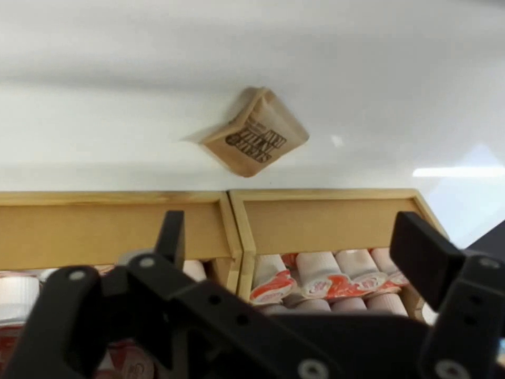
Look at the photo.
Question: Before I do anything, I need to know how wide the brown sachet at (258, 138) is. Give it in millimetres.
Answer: Somewhere near 50 millimetres.

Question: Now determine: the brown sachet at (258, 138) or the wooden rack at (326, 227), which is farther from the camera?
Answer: The more distant is the wooden rack.

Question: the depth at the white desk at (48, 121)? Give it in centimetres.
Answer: Depth: 19.7 centimetres.

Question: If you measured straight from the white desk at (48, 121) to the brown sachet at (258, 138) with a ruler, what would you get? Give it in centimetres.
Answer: Around 11.3 centimetres.

